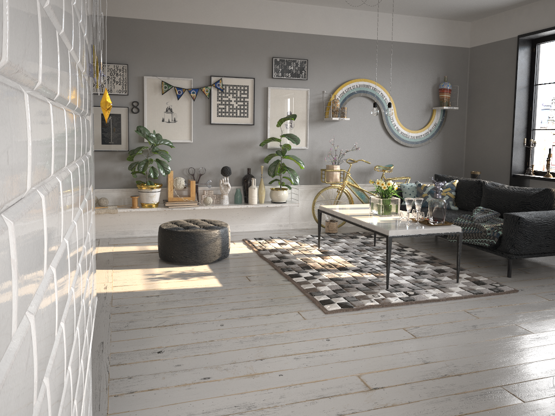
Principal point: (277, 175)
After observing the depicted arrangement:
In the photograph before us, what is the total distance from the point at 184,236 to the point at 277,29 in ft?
10.3

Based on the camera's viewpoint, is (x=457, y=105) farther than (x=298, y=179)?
Yes

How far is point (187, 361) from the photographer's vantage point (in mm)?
2687

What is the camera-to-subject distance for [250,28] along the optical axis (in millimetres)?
6135

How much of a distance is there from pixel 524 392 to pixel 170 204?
13.8 ft

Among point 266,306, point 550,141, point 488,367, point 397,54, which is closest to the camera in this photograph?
point 488,367

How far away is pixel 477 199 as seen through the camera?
560cm

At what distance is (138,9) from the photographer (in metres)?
5.69

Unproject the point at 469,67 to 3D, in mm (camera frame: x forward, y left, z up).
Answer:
(7222, -2886, 1625)

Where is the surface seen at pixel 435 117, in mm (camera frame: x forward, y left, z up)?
(7077, -2332, 856)

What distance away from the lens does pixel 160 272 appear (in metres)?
4.39

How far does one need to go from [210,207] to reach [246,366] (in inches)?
132

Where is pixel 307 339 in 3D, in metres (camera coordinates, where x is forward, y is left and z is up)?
(3.00, -0.18, -1.03)

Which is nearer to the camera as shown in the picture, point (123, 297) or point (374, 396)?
point (374, 396)

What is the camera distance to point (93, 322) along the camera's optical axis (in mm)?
1700

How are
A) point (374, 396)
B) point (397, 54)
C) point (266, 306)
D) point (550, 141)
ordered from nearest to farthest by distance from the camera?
1. point (374, 396)
2. point (266, 306)
3. point (397, 54)
4. point (550, 141)

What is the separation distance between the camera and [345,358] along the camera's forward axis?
2.75 meters

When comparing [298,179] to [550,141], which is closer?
[298,179]

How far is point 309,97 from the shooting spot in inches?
255

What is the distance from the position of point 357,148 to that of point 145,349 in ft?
14.3

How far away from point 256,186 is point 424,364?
3.90m

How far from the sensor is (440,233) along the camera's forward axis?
404cm

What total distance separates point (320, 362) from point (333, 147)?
166 inches
